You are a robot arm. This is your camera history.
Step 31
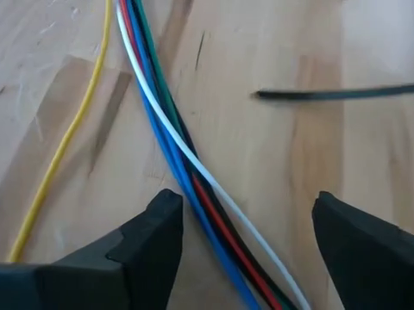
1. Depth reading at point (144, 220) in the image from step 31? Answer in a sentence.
Point (144, 220) in the image from step 31 has a depth from the camera of 8 centimetres.
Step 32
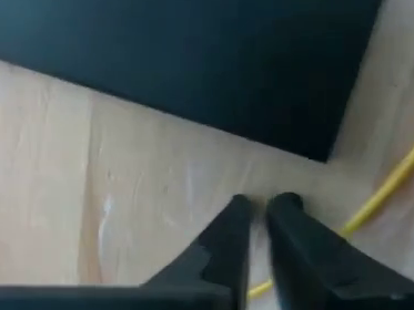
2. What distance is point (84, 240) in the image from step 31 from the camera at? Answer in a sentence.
Point (84, 240) in the image from step 31 is at a depth of 10 centimetres.
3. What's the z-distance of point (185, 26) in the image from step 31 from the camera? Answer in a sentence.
Seen from the camera, point (185, 26) in the image from step 31 lies at a depth of 14 centimetres.
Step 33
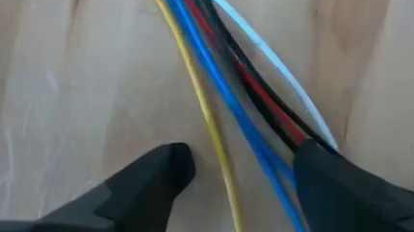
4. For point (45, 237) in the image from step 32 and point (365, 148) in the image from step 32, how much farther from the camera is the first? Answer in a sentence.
The depth gap between point (365, 148) in the image from step 32 and the farther point (45, 237) in the image from step 32 is 4 centimetres.
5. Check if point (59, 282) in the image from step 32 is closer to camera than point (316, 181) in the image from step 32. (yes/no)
No
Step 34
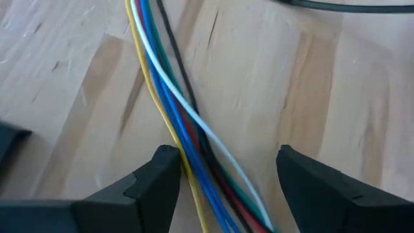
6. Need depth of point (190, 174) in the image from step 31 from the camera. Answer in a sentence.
The range from the camera to point (190, 174) in the image from step 31 is 11 centimetres.
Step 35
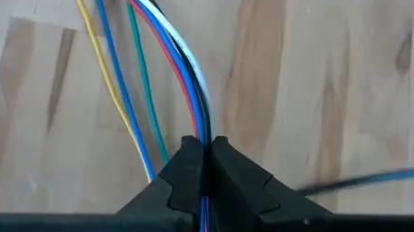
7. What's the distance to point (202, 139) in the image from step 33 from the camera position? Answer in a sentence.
From where the picture was taken, point (202, 139) in the image from step 33 is about 9 centimetres away.
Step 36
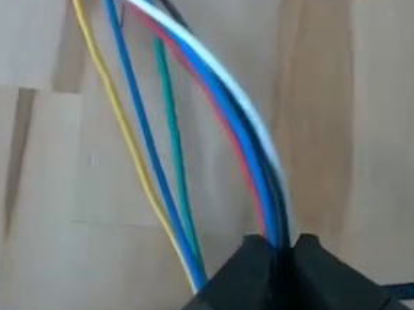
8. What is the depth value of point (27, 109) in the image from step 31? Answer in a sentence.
Point (27, 109) in the image from step 31 is at a depth of 11 centimetres.
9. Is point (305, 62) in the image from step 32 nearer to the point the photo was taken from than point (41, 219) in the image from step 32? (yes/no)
Yes
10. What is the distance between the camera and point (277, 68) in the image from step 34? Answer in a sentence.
From the lens, point (277, 68) in the image from step 34 is about 12 centimetres away.
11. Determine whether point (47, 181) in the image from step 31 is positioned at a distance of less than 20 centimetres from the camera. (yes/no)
Yes
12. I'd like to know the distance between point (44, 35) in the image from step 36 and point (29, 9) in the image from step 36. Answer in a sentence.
The direct distance between point (44, 35) in the image from step 36 and point (29, 9) in the image from step 36 works out to 1 centimetre.
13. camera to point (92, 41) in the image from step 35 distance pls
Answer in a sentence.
Seen from the camera, point (92, 41) in the image from step 35 lies at a depth of 13 centimetres.
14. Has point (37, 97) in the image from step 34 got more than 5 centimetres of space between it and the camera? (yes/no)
Yes
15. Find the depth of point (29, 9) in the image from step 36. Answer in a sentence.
Point (29, 9) in the image from step 36 has a depth from the camera of 16 centimetres.
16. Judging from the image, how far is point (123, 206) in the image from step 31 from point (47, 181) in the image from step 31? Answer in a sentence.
The vector from point (123, 206) in the image from step 31 to point (47, 181) in the image from step 31 has a length of 3 centimetres.
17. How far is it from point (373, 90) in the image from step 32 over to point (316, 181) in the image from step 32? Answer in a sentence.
Point (316, 181) in the image from step 32 lies at a distance from point (373, 90) in the image from step 32 of about 3 centimetres.
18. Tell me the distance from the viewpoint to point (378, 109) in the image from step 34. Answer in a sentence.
Measured from the camera, point (378, 109) in the image from step 34 is 12 centimetres away.
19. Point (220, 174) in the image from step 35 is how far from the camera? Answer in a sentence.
The estimated depth of point (220, 174) in the image from step 35 from the camera is 8 centimetres.
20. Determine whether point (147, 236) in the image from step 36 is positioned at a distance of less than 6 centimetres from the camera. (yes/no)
No
